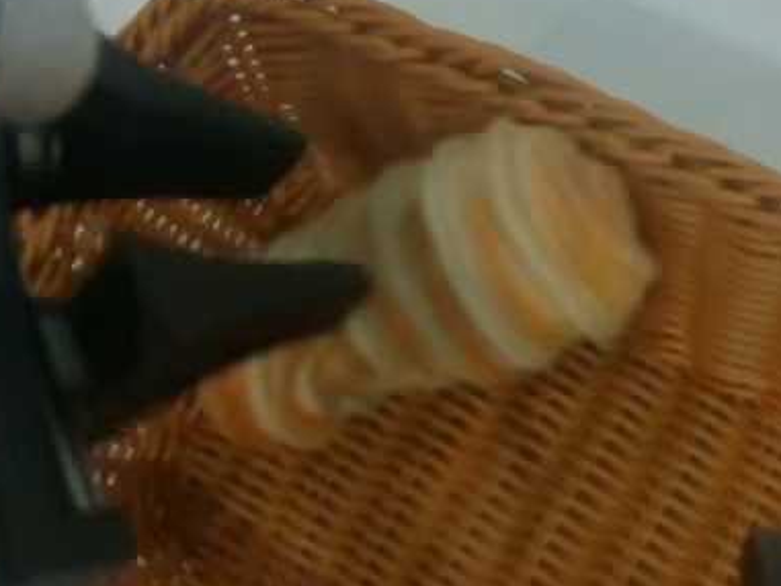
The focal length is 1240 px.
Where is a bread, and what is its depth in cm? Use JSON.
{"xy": [488, 265], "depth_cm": 30.8}
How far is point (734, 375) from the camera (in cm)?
35.3
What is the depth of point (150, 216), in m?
0.362
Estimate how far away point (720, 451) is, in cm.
35.5
